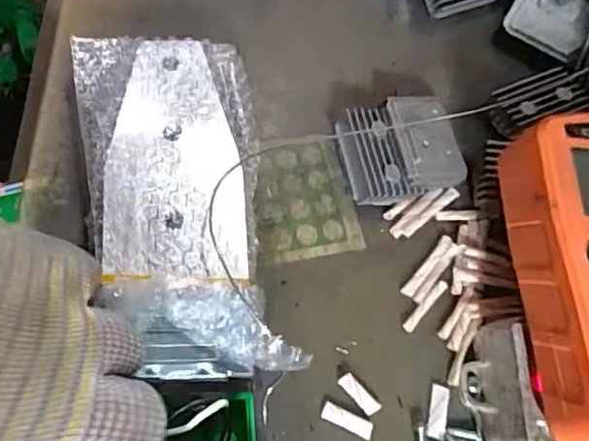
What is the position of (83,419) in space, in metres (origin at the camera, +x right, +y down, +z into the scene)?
(-0.057, 0.053, 0.143)

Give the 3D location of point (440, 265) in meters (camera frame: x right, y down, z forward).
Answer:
(0.064, 0.021, 0.284)

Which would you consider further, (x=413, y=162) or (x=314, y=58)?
(x=314, y=58)

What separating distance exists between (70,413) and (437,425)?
17.2 cm

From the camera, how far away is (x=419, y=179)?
10.94 inches

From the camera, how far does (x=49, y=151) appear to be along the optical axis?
25.7 cm

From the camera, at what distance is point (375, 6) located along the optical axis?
325 millimetres

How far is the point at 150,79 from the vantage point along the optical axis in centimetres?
24.5

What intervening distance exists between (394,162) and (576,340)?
10.1 cm

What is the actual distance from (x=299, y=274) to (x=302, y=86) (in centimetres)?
10.1

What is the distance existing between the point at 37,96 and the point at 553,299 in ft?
0.801

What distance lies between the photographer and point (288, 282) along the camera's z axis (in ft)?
0.868

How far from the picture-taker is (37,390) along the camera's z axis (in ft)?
0.456

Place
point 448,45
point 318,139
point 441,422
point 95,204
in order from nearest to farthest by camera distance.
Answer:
point 95,204 → point 441,422 → point 318,139 → point 448,45

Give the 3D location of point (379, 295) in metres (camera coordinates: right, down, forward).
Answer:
(0.036, 0.034, 0.276)

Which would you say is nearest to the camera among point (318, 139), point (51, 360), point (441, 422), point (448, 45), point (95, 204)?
point (51, 360)

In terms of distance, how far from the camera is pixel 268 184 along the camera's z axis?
278 mm

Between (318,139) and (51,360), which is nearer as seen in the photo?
(51,360)

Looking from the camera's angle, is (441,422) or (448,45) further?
(448,45)

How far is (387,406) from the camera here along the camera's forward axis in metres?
0.258

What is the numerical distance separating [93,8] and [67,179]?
10.1 cm

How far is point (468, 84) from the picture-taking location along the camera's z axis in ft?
1.058

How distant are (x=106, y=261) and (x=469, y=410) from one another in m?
0.170
